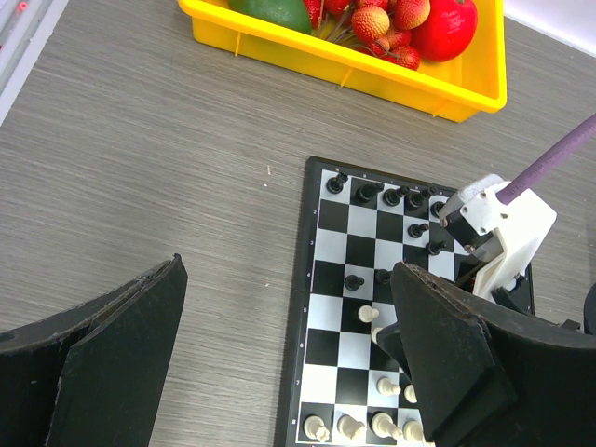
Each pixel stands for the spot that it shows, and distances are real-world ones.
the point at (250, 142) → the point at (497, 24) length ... 339 millimetres.
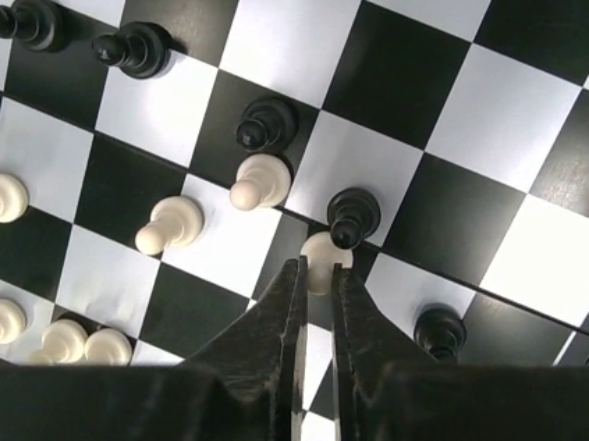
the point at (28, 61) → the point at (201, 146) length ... 58 millimetres.
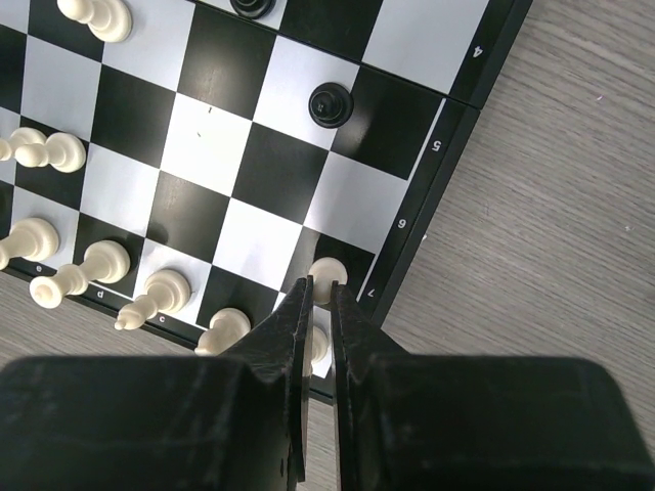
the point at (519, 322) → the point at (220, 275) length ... 133 millimetres.
